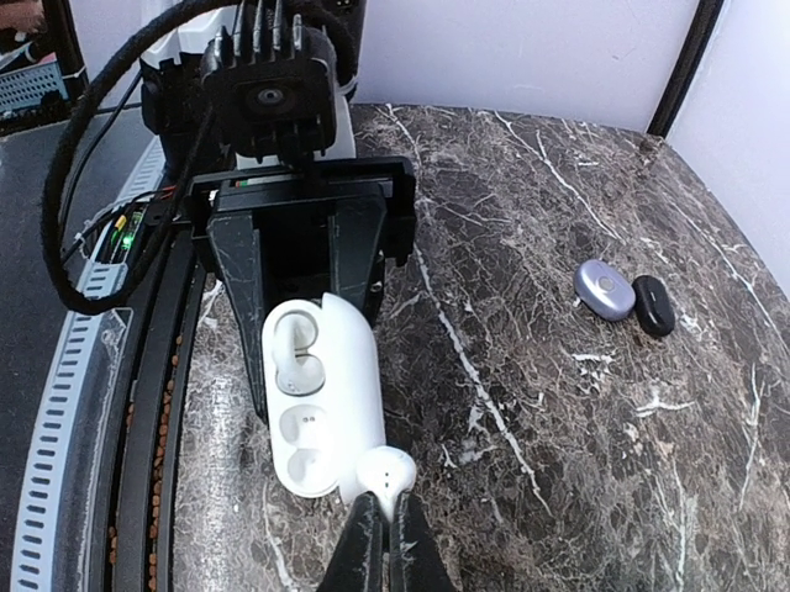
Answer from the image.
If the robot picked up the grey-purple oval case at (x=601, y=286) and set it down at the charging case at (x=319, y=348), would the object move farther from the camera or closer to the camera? Closer
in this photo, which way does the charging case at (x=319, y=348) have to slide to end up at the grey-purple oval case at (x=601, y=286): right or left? Right
